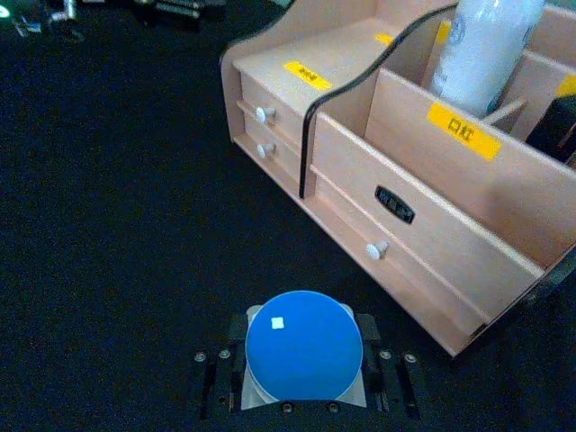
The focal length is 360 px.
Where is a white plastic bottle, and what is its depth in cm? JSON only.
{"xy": [490, 31], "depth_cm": 19.5}
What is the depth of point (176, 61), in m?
0.470
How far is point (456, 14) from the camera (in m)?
0.209
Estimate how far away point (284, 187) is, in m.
0.316
